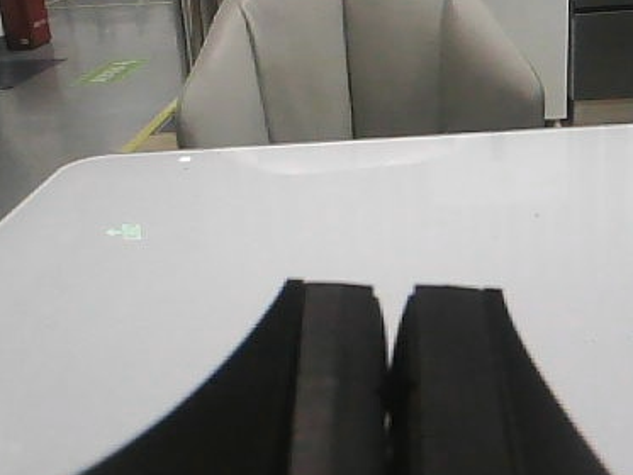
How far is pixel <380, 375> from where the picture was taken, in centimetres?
Maybe 9.8 centimetres.
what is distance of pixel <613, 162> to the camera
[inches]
30.3 inches, roughly.
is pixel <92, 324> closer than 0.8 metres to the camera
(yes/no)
yes
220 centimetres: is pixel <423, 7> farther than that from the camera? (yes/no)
no
